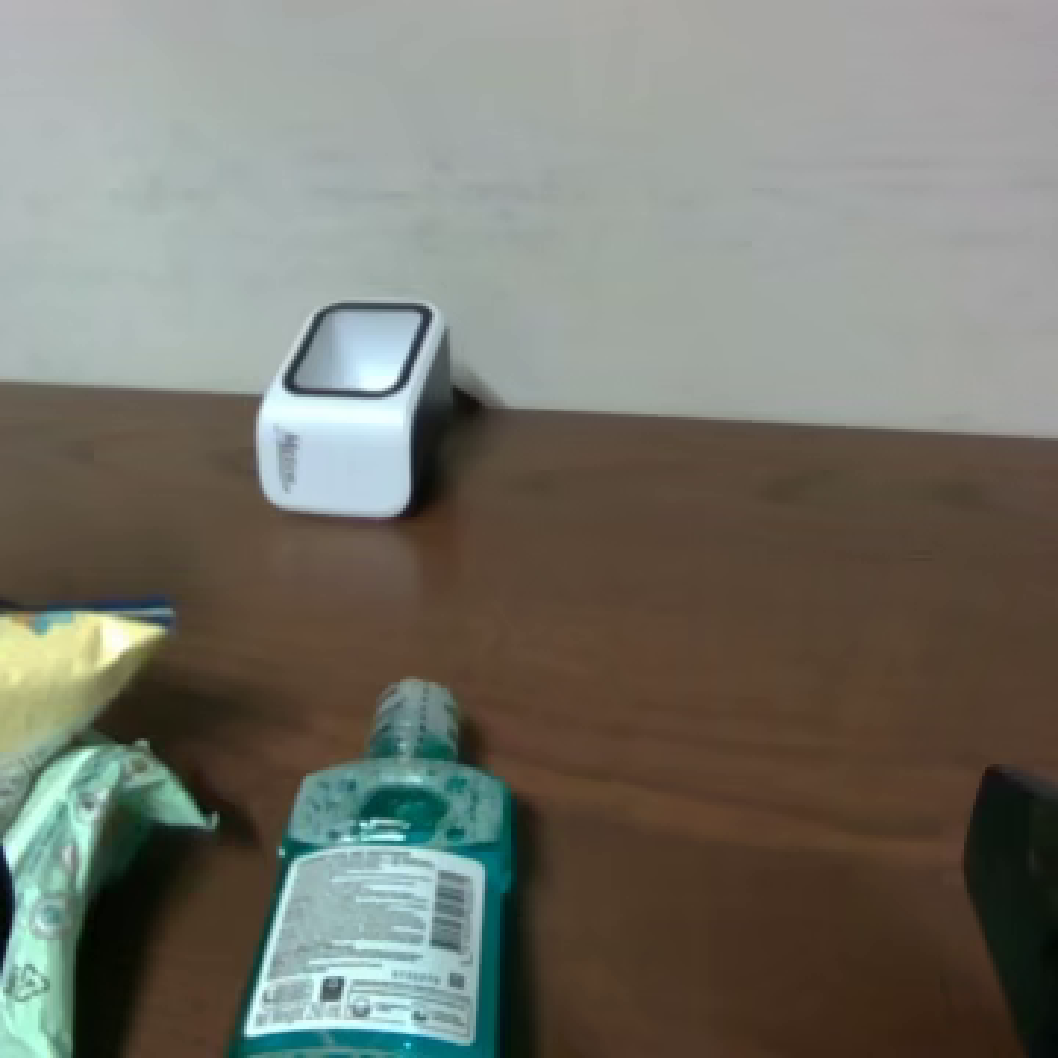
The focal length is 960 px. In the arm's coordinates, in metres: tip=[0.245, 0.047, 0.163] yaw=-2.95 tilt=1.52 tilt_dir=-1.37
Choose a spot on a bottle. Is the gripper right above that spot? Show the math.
Bottle: at (374, 968)
Spot straight below the gripper: below the picture
Error right in the picture ≈ -0.031 m
Error up in the picture ≈ 0.092 m
Picture right, in the arm's axes = (cos(yaw), sin(yaw)) = (cos(-2.95), sin(-2.95)) = (-0.982, -0.190)
Picture up, in the arm's axes = (-sin(yaw), cos(yaw)) = (0.190, -0.982)
Move = error right × picture right + error up × picture up = -0.031 × (-0.982, -0.190) + 0.092 × (0.190, -0.982) = (0.048, -0.084) m
Goal = tip + move = (0.245, 0.047) + (0.048, -0.084) = (0.293, -0.037) m
Length of the move = √(0.048² + (-0.084)²) = 0.097 m
Lined up (within 0.02 m)? 0.097 ≥ 0.02, so no
